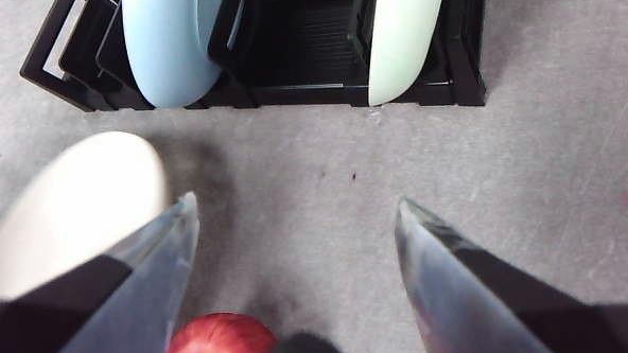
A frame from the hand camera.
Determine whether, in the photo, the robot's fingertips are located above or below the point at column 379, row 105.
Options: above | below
below
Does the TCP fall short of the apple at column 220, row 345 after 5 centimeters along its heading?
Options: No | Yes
Yes
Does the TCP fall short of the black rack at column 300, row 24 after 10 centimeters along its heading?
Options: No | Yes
Yes
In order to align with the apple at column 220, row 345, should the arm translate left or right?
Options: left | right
left
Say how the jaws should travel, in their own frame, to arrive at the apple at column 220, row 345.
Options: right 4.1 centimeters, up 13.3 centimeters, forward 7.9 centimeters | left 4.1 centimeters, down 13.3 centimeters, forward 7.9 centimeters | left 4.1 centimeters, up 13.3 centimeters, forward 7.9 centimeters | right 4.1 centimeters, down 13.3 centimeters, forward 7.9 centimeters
left 4.1 centimeters, down 13.3 centimeters, forward 7.9 centimeters
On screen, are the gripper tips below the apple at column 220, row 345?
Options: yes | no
no
